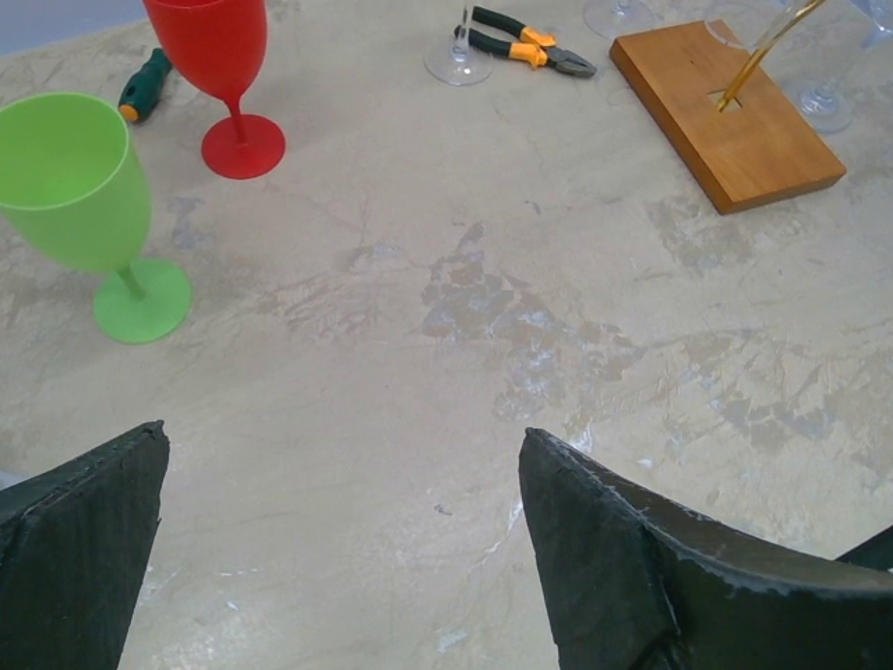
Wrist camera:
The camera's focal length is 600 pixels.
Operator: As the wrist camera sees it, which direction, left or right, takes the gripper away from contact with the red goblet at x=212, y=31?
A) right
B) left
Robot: A) right
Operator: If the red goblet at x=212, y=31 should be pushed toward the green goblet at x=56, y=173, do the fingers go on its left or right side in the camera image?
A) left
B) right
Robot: B) right
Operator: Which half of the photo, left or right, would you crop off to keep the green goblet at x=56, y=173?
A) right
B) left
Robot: A) right
